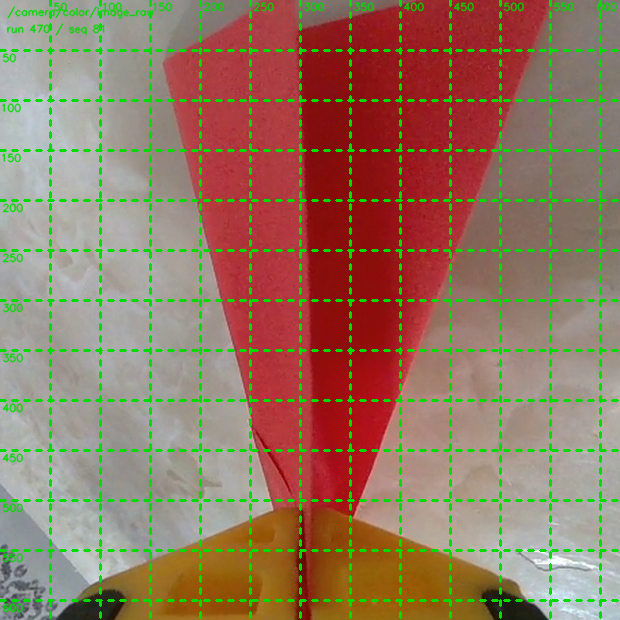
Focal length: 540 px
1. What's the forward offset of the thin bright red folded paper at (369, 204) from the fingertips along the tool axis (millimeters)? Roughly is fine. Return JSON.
{"value_mm": 37}
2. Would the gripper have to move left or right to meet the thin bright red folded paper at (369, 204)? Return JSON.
{"value": "right"}
